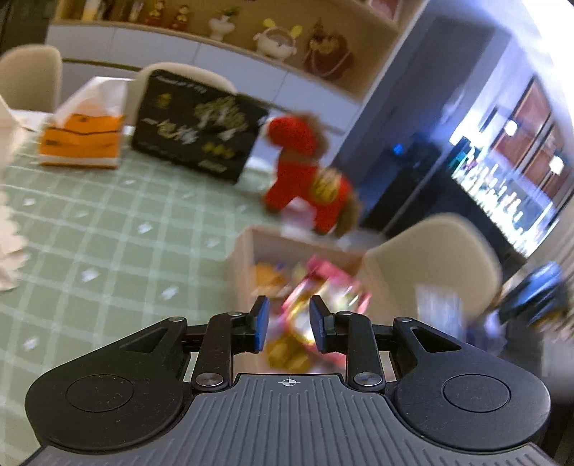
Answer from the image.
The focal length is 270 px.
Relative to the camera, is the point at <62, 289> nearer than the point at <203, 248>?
Yep.
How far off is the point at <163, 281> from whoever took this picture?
Roughly 28.8 cm.
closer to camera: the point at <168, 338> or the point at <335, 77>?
The point at <168, 338>.
